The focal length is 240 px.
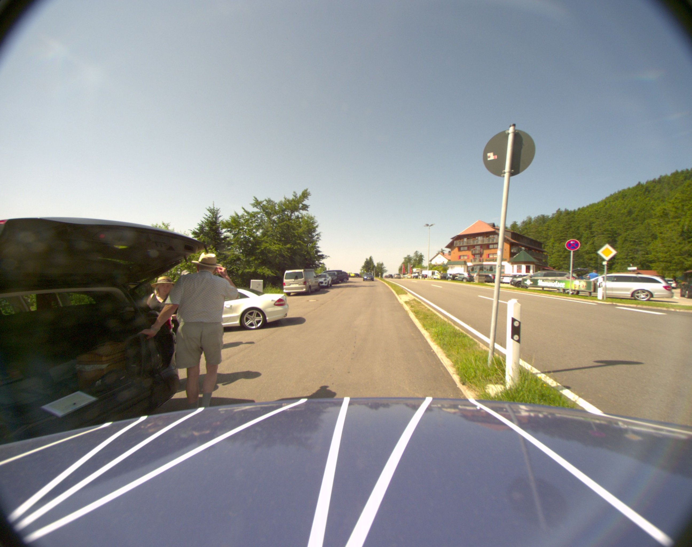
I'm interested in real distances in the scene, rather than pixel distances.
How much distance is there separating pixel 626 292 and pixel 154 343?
67.4 ft

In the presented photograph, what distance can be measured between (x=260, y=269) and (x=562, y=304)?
2025cm

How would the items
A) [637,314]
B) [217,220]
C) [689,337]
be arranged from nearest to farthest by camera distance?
[689,337]
[637,314]
[217,220]

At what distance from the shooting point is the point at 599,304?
1091 cm

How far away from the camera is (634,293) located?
13310 millimetres

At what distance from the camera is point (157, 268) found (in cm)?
217

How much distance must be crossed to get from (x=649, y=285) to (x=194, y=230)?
1183 inches

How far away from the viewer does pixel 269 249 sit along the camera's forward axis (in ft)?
66.5

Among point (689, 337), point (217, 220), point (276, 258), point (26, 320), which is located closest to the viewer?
point (26, 320)

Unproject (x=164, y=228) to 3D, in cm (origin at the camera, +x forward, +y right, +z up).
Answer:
(1735, -1307, 342)

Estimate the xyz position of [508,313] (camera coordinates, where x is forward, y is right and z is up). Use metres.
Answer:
(9.21, 6.10, -1.41)

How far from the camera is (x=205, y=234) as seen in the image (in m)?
20.6

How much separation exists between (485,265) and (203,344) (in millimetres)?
87323

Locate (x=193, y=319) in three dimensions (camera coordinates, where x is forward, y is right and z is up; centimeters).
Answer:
(238, -151, -43)

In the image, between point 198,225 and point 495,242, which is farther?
point 495,242

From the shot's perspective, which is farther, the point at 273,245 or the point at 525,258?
the point at 525,258

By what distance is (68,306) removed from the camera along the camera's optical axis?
81.1 inches

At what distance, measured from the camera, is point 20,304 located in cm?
174

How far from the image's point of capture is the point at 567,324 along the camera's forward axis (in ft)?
23.9

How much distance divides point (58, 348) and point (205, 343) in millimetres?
1077

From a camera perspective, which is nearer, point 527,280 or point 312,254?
point 527,280

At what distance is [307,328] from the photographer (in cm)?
776

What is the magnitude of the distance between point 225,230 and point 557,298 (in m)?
24.0
